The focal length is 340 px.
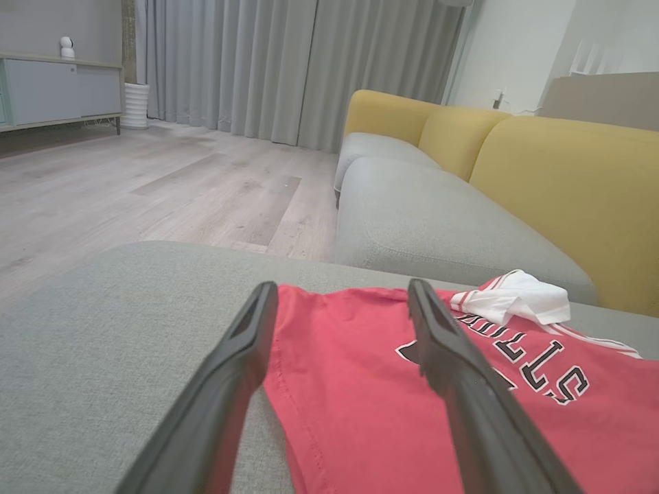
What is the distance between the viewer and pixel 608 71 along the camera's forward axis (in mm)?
1469

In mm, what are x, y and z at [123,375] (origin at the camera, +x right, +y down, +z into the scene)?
(-159, 99, 254)

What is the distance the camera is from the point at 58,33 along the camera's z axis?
2.363m

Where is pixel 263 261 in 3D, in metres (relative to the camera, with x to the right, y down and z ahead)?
(-0.090, 0.020, 0.465)

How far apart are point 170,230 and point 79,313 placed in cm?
111.0

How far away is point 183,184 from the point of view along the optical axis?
1887 millimetres

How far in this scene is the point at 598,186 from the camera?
0.836 m

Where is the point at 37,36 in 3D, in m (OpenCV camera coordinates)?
(-1.927, -1.392, 2.201)

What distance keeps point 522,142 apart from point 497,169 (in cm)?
16.2

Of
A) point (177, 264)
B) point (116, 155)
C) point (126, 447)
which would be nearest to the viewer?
point (126, 447)

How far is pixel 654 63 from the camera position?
1.230 metres

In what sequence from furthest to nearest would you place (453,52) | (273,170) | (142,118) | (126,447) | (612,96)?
(453,52) → (142,118) → (273,170) → (612,96) → (126,447)

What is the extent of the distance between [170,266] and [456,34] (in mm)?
3974

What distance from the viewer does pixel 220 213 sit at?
1.603m

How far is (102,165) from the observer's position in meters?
1.964

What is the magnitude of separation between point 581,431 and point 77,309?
0.462 metres

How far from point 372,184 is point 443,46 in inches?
124.03

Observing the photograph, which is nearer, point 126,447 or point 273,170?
point 126,447

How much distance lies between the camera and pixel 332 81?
11.784 feet

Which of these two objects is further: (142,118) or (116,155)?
(142,118)

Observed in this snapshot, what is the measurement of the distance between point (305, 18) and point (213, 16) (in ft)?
3.003

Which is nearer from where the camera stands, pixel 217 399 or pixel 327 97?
pixel 217 399

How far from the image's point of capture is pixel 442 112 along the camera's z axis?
239.8 cm
